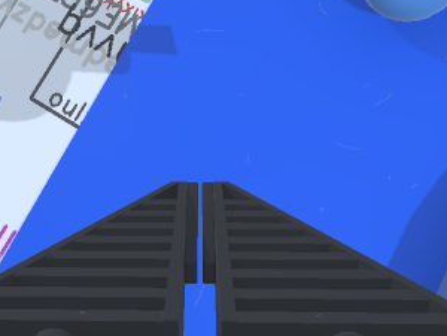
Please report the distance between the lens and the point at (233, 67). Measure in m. ~0.227m
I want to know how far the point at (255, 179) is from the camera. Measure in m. ~0.219m
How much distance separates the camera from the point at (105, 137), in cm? ~23.0cm
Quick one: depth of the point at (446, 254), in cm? ~20.6cm
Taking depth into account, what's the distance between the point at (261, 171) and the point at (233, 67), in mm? ~49mm
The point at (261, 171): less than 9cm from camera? No
